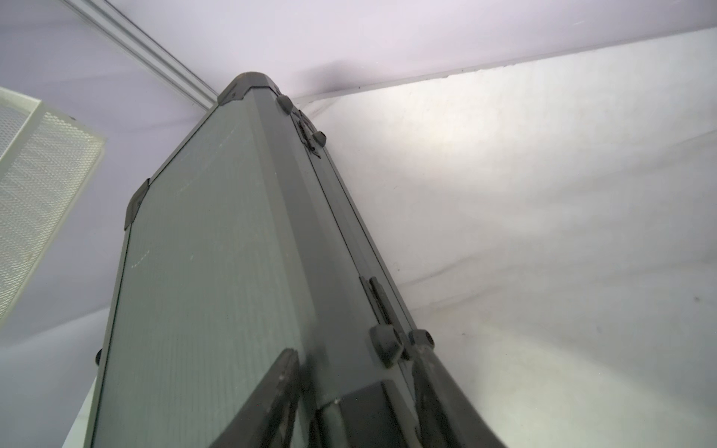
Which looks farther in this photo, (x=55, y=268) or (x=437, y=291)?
(x=55, y=268)

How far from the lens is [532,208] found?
161 millimetres

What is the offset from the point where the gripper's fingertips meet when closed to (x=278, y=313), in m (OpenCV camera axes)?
(-0.031, -0.016, 0.004)

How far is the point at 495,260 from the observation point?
16.2 cm

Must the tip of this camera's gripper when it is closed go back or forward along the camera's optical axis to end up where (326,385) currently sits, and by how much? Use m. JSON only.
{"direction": "back", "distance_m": 0.021}

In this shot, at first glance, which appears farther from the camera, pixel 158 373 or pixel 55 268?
pixel 55 268

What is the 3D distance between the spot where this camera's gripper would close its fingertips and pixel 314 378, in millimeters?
23

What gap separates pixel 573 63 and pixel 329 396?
9.76 inches

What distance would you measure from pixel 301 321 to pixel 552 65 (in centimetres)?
23.9

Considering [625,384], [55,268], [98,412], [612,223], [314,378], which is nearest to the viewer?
[314,378]

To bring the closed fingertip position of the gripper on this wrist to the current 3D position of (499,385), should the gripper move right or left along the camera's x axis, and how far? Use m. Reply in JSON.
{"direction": "right", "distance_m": 0.081}

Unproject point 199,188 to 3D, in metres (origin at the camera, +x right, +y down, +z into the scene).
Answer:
(-0.116, -0.023, 0.189)

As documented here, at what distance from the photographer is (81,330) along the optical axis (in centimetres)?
42.3

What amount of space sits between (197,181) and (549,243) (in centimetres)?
24.6

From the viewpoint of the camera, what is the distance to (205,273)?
0.478 feet

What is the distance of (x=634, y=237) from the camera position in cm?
13.2

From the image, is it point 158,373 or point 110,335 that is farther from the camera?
point 110,335

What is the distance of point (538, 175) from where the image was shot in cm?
16.6

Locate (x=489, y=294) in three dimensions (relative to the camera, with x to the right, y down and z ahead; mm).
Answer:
(85, 43, 157)

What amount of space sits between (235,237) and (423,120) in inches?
7.25

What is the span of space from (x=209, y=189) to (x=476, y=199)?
0.191 metres

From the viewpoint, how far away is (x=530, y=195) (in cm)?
16.4

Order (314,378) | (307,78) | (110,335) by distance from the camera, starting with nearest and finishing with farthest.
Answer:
(314,378) → (110,335) → (307,78)

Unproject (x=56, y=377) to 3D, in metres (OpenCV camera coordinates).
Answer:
(-0.480, 0.236, 0.405)

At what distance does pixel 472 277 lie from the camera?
166mm

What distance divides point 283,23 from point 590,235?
0.298 m

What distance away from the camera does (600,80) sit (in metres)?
0.166
